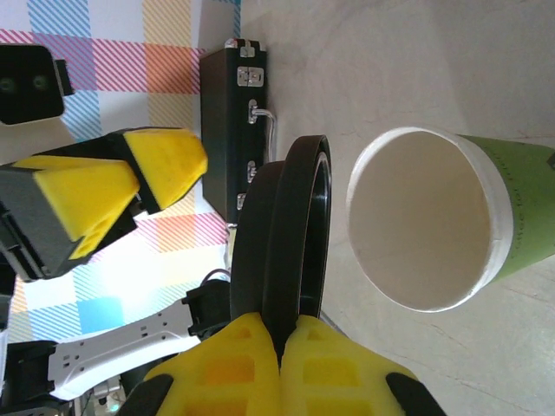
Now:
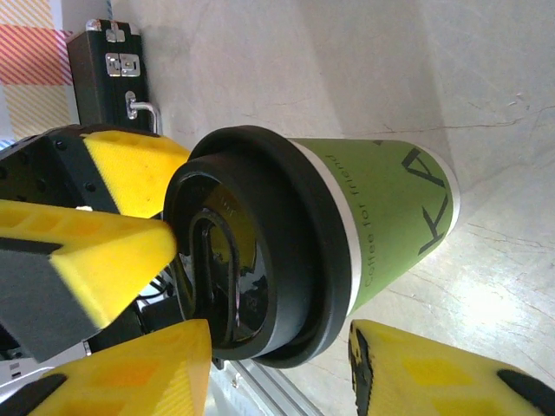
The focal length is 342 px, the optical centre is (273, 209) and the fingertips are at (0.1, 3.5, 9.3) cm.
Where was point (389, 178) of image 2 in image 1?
[537, 171]
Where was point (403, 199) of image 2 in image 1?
[549, 192]
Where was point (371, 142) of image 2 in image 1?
[515, 143]
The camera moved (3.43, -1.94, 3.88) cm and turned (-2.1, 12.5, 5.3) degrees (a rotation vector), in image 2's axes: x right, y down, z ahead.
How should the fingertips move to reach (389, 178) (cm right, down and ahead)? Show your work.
Match in image 1: (537, 171)
Lens distortion: small
With the camera's turn undone = (537, 171) rotated by (2.1, -12.5, -5.3) degrees = (430, 146)
Parallax in x = 430 − 389 = 41 px
Pixels from centre = 430 − 273 = 157 px
Depth = (focal length × move right − pixels from centre × move ahead) / parallax = (342 × 3.43 − 157 × 3.88) / 41 = (1173.06 − 609.16) / 41 = 563.9 / 41 = 13.8 cm
Right of the camera = (x − centre x) × depth / focal length = (389 − 273) × 13.8 / 342 = 4.7 cm
Down from the camera = (y − centre y) × depth / focal length = (178 − 209) × 13.8 / 342 = -1.3 cm
Offset = (right, down, depth) − fingertips = (4.7, -1.3, 13.8) − (0.1, 3.5, 9.3) = (4.6, -4.8, 4.5) cm
Between the fingers? no
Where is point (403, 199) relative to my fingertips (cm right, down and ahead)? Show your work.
Match in image 1: (549, 192)
Lens distortion: small, but there's too little parallax to triangulate reliably
Estimated depth ≈ 13.0 cm
Right of the camera = (x − centre x) × depth / focal length = (403 − 273) × 13.0 / 342 = 4.9 cm
Down from the camera = (y − centre y) × depth / focal length = (199 − 209) × 13.0 / 342 = -0.4 cm
Offset = (right, down, depth) − fingertips = (4.9, -0.4, 13.0) − (0.1, 3.5, 9.3) = (4.8, -3.9, 3.7) cm
Between the fingers? no
